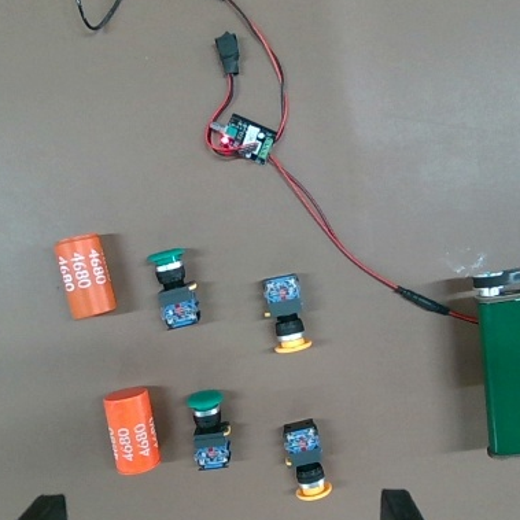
- If the green cap at (x=199, y=401) were knocked directly away from the orange cylinder at (x=89, y=297), would it slide toward the right or left edge of the picture?
- right
- If a zoomed-in crop is centered on the green cap at (x=199, y=401) and I want it on the orange cylinder at (x=89, y=297) instead, which way do I slide the crop, right or left?
- left
